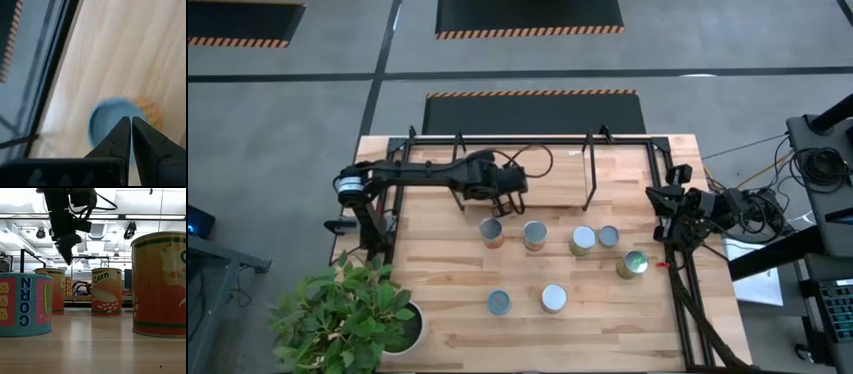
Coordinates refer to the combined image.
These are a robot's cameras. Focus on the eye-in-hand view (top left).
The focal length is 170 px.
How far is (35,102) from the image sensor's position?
354 mm

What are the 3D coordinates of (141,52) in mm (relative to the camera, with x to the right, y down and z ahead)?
(60, -49, 200)

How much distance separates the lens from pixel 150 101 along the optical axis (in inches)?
7.64

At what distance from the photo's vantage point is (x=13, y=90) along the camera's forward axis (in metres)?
1.831

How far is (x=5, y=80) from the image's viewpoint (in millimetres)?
1909

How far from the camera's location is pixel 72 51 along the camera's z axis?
0.261 metres

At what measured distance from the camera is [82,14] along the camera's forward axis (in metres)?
0.251

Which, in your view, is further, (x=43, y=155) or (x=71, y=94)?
(x=43, y=155)

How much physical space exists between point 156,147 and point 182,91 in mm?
136

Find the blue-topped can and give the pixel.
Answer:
[109, 120]

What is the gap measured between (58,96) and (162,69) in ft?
0.549

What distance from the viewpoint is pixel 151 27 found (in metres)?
0.193

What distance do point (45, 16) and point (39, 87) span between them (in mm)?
1425

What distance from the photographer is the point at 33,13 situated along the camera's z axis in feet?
5.410

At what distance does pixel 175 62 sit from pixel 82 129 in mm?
159

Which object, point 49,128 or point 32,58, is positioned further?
point 32,58

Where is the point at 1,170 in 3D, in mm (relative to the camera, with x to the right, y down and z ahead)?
(-19, 17, 38)

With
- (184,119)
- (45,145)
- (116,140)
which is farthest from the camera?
(45,145)
